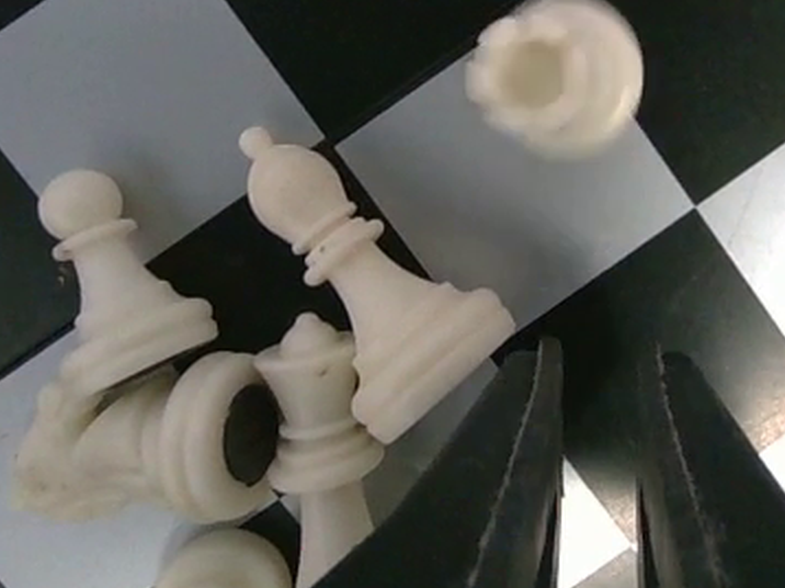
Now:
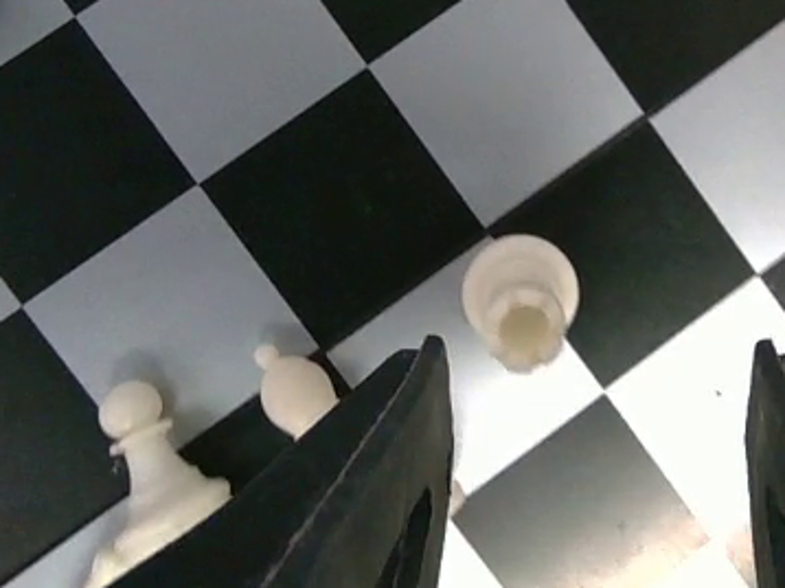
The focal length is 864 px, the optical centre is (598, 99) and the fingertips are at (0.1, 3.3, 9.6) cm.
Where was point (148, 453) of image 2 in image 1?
[103, 261]
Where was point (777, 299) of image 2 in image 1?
out of view
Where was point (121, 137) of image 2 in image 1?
out of view
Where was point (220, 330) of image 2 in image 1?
[195, 108]
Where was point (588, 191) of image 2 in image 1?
out of view
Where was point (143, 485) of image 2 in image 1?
[98, 302]
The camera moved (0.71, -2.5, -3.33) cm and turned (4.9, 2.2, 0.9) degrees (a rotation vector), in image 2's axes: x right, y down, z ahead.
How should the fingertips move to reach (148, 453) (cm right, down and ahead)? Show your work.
Same point in image 1: (103, 261)
Lens distortion: small
Corrected for the turn = (103, 261) rotated by (-4.9, -2.2, -0.9) degrees = (50, 352)
Parallax in y = 352 − 453 = -101 px
Pixels from centre = 352 − 99 = 253 px
Depth = (focal length × move down − pixels from centre × move ahead) ÷ parallax = (864 × (-2.5) − 253 × (-3.33)) ÷ (-101) = (-2160 − (-842.49)) ÷ (-101) = -1317.51 ÷ (-101) = 13.0 cm
Right of the camera = (x − centre x) × depth ÷ focal length = (148 − 598) × 13.0 ÷ 864 = -6.8 cm
Down from the camera = (y − centre y) × depth ÷ focal length = (453 − 99) × 13.0 ÷ 864 = 5.3 cm
From the fingertips = (right, down, depth) − fingertips = (-6.8, 5.3, 13.0) − (0.1, 3.3, 9.6) = (-6.9, 2.0, 3.4) cm
Would closing now pinch that exact spot? no
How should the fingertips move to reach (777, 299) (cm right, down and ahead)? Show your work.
Same point in image 1: out of view, so can't triangulate
Estimated depth ≈ 14.3 cm
Right of the camera = (x − centre x) × depth ÷ focal length = (777 − 598) × 14.3 ÷ 864 = 3.0 cm
Down from the camera = (y − centre y) × depth ÷ focal length = (299 − 99) × 14.3 ÷ 864 = 3.3 cm
From the fingertips = (right, down, depth) − fingertips = (3.0, 3.3, 14.3) − (0.1, 3.3, 9.6) = (2.9, 0.0, 4.7) cm
Would closing now pinch that exact spot? no
